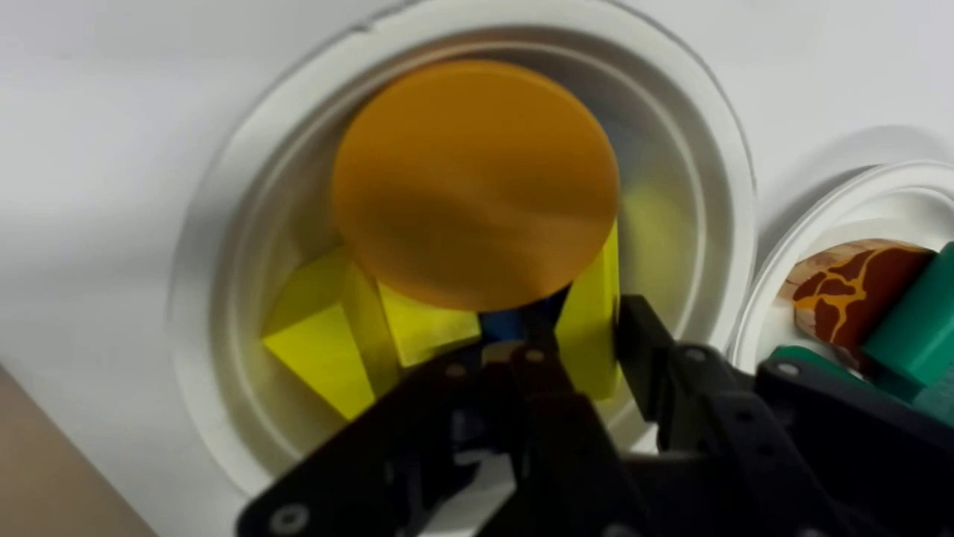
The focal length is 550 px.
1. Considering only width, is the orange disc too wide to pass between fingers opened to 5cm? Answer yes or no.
Yes.
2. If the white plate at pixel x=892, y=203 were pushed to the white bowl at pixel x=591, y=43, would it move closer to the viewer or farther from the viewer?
closer
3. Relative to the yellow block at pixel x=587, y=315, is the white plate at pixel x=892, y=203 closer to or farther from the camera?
farther
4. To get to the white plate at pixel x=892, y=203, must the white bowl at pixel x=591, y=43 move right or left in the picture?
right
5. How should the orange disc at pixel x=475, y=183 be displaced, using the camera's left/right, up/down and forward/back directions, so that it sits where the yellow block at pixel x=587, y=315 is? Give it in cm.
right: 3.3, down: 3.5, forward: 2.7
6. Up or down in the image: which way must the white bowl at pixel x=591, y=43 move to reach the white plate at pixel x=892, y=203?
down
